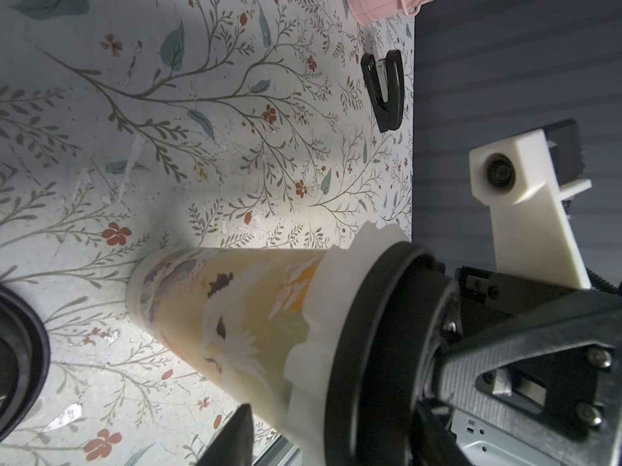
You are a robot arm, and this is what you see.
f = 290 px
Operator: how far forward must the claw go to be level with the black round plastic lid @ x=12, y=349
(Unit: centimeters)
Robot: 3.5 centimeters.
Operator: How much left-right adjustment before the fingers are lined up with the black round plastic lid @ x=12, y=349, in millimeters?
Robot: 143 millimeters to the left.
